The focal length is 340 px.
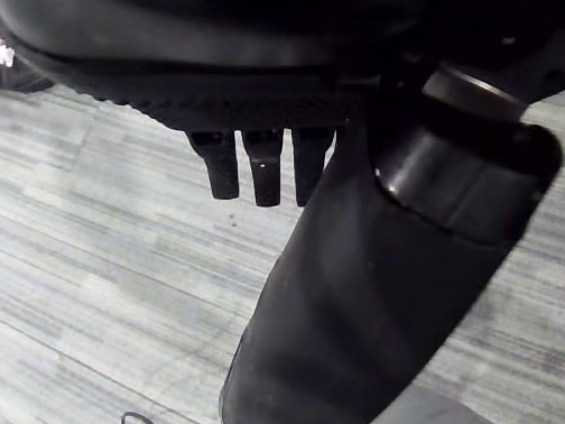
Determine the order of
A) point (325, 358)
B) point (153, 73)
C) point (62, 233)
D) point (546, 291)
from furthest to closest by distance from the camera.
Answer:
1. point (62, 233)
2. point (546, 291)
3. point (325, 358)
4. point (153, 73)

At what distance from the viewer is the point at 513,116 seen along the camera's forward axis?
0.185ft

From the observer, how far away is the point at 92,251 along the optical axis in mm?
754

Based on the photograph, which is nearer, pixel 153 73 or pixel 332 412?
pixel 153 73

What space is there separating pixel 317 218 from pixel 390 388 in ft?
0.155

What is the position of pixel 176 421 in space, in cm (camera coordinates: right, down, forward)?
(-19.5, 38.9, 65.9)

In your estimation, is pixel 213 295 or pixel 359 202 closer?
pixel 359 202

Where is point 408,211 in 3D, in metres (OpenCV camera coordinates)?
(0.021, 0.000, 0.055)

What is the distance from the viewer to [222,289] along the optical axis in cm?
68.0

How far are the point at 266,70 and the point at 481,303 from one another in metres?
0.646

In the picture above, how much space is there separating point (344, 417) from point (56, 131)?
0.940 metres

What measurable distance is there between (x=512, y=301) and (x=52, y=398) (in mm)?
896

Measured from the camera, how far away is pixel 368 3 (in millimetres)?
43

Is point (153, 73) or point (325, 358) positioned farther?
point (325, 358)

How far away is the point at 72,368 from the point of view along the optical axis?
72.1 centimetres

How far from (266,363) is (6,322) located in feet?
2.993

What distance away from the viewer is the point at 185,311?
0.689 m

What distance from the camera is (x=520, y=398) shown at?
541 millimetres

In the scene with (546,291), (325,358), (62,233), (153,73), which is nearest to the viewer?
(153,73)

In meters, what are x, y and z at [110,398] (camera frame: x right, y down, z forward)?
(-0.332, 0.361, 0.693)

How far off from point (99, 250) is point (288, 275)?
0.773 meters

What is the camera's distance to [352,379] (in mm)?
82

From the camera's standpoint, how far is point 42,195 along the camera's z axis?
0.804 metres
